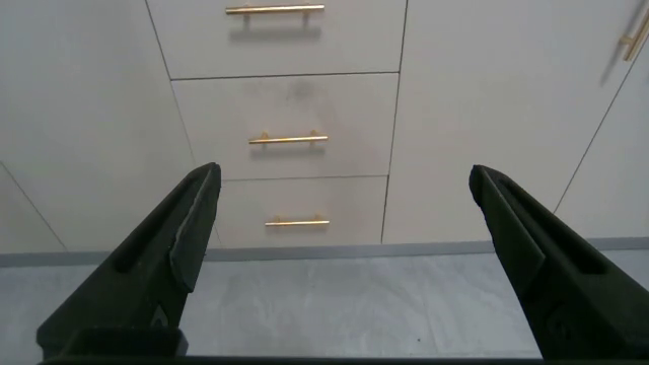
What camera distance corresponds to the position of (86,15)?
539 mm

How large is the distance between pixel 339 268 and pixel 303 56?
0.583 m

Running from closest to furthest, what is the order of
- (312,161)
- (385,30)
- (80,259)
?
(385,30) < (312,161) < (80,259)

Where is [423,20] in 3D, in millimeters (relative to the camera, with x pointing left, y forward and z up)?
(-175, 568, 279)

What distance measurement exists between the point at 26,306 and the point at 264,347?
2.202ft

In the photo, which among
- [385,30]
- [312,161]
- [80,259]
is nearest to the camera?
[385,30]

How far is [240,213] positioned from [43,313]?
0.597m

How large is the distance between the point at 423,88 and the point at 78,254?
3.350 ft

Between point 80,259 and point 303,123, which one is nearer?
point 303,123

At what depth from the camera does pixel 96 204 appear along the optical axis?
81.5cm

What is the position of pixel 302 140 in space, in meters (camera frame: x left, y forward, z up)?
(0.040, 0.693, 0.088)

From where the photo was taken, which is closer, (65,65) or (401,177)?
(65,65)

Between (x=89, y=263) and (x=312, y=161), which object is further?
(x=89, y=263)

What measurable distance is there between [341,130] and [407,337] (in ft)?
1.732

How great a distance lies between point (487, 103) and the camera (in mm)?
673

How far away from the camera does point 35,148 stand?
2.310 feet

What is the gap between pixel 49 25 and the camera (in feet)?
1.798

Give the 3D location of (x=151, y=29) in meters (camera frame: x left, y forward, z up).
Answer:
(0.285, 0.554, 0.257)

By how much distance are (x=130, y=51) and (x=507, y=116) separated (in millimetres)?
737

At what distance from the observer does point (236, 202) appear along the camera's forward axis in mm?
818

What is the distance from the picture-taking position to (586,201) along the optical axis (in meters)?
0.862

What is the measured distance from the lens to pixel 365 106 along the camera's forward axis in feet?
2.179

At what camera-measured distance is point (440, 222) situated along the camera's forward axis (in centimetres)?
89.7
